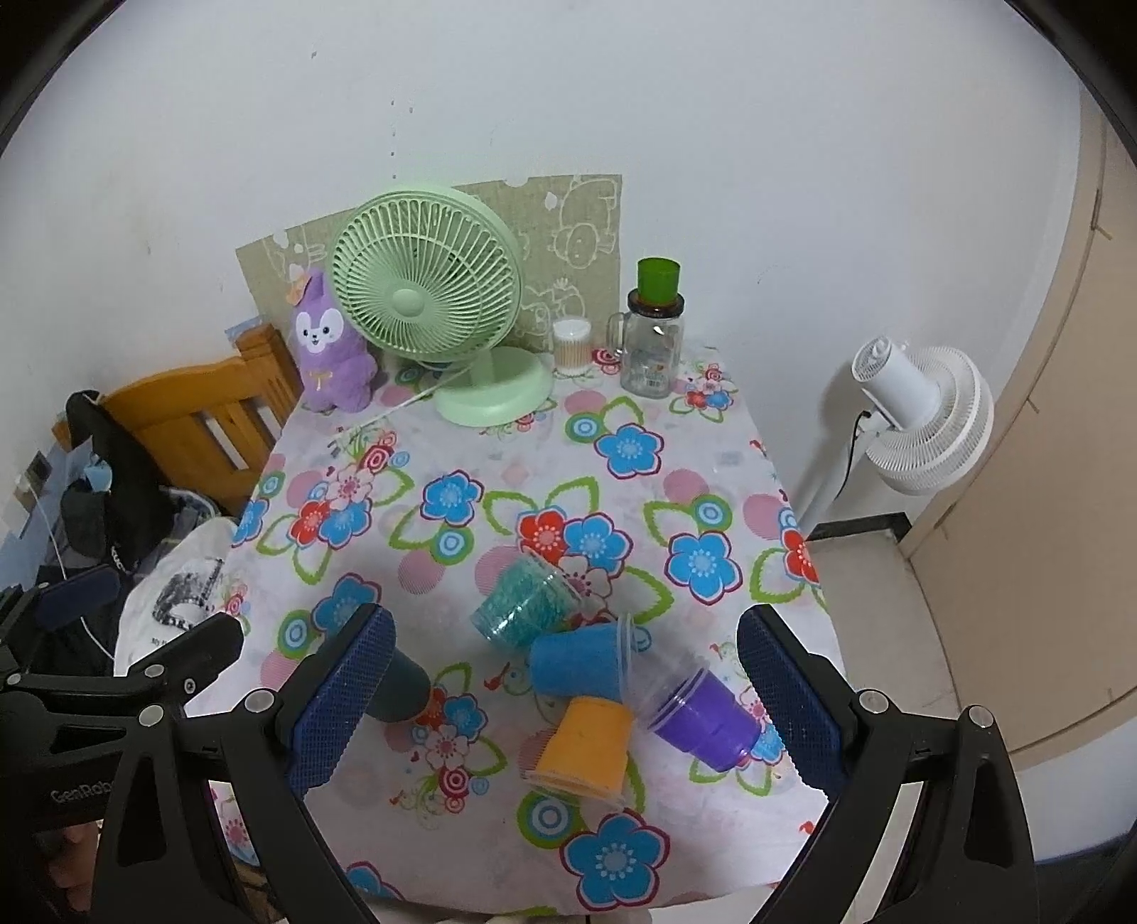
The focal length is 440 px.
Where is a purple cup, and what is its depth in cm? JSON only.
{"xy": [701, 716], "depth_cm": 27.3}
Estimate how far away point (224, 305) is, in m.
0.544
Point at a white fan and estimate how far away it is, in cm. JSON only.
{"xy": [917, 420], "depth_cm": 55.9}
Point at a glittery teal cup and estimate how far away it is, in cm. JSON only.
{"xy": [523, 603], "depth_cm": 34.9}
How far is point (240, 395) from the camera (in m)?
0.639
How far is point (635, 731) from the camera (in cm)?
32.8
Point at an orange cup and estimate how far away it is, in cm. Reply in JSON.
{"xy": [587, 747], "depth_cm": 27.4}
